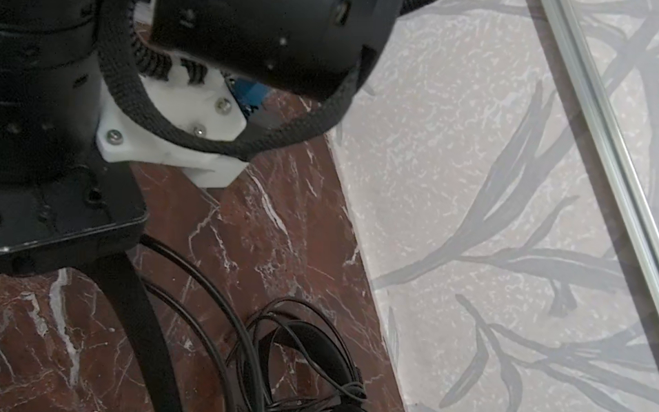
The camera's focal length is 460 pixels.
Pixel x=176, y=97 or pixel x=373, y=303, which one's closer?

Pixel x=176, y=97

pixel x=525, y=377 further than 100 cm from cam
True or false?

False

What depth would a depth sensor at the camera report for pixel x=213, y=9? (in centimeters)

~12.0 cm

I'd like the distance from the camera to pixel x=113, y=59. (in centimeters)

~14.5 cm

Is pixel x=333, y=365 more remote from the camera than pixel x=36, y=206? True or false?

True

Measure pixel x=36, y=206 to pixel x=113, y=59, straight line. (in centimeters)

~5.4 cm

